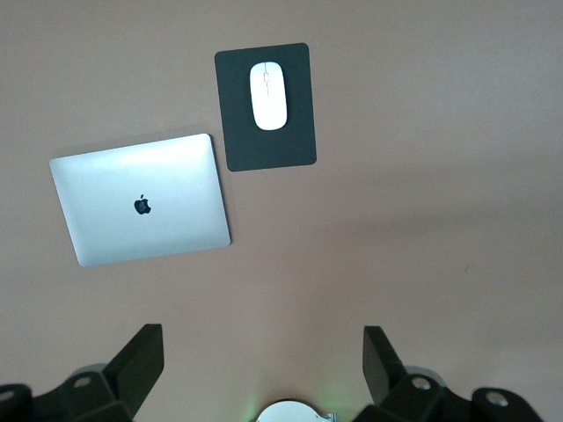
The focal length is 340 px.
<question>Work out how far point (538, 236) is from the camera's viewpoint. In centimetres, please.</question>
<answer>The depth is 65.1cm.</answer>
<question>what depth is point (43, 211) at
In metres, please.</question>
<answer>About 0.648m.</answer>
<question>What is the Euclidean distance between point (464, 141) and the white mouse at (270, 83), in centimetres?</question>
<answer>I'd say 36.5cm.</answer>
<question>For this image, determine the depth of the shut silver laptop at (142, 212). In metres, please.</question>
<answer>Depth: 0.641m.</answer>
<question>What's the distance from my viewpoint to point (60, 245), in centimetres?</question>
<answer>About 66.2cm.</answer>
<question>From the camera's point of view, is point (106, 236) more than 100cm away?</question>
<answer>No.</answer>
